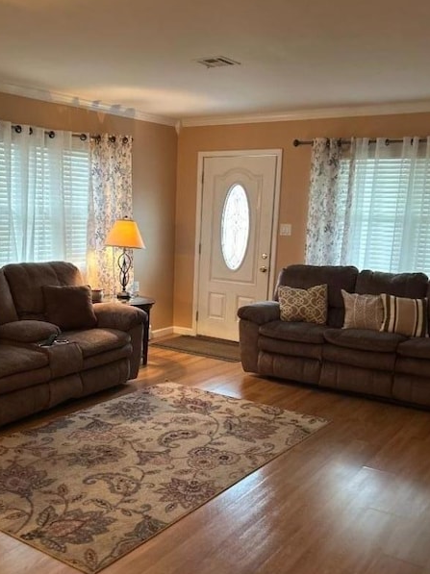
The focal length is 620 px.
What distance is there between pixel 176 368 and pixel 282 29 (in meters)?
3.25

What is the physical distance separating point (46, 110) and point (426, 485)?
14.3 feet

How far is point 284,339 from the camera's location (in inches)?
212

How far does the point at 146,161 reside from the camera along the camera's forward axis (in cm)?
681

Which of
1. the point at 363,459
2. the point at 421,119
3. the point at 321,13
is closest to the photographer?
the point at 321,13

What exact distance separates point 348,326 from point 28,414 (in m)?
2.74

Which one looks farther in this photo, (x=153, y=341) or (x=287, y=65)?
(x=153, y=341)

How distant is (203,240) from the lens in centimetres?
717

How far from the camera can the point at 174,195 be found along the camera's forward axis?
7.29m

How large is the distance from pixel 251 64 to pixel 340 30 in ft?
3.12

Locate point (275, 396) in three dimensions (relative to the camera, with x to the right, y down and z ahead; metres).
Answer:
(0.50, 0.90, 5.10)

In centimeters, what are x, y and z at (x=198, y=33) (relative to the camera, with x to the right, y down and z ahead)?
(-10, -141, 358)

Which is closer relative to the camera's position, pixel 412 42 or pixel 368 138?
pixel 412 42

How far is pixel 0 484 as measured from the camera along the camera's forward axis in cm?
321

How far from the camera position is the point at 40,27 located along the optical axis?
353cm

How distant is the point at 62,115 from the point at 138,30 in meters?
2.44

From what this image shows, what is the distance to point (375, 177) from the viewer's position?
5949 millimetres

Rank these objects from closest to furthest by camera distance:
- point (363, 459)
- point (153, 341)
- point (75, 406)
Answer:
1. point (363, 459)
2. point (75, 406)
3. point (153, 341)

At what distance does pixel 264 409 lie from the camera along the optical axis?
4.73 metres

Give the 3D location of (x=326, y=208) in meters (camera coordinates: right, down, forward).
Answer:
(1.08, -0.76, 6.19)

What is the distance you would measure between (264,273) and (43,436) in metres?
3.48

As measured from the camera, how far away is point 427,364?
4774mm
